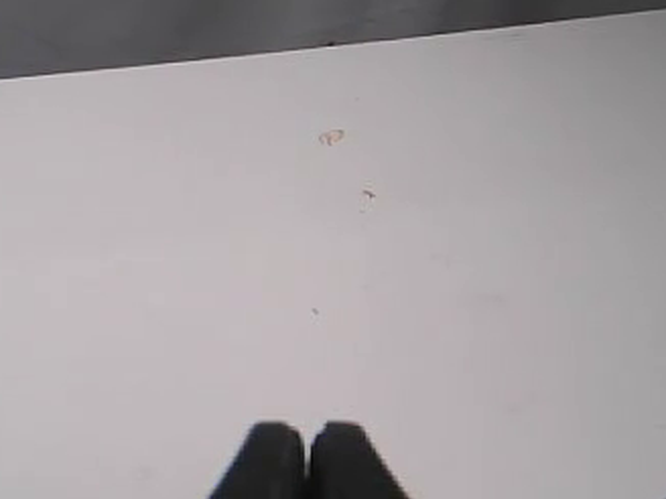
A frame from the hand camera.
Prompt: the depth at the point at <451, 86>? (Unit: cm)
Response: About 61.1 cm from the camera.

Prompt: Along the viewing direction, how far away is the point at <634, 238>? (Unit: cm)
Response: 46.8 cm or so.

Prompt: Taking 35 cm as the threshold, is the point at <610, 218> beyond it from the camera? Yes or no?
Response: yes

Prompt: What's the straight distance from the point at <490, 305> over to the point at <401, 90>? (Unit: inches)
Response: approx 8.6 in

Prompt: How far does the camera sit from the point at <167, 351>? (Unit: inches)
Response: Around 16.5 in.

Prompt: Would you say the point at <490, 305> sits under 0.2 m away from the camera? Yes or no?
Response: no

